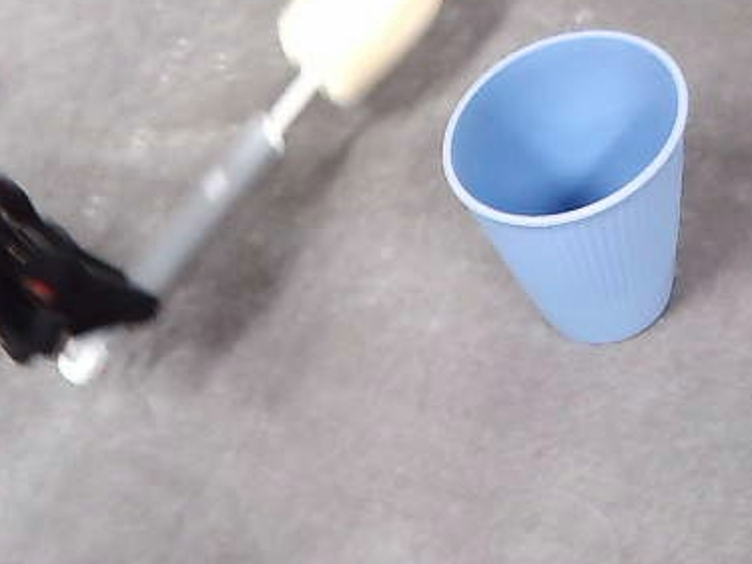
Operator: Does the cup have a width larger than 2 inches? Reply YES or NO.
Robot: YES.
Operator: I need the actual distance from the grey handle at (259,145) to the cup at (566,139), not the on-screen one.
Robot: 7 inches.
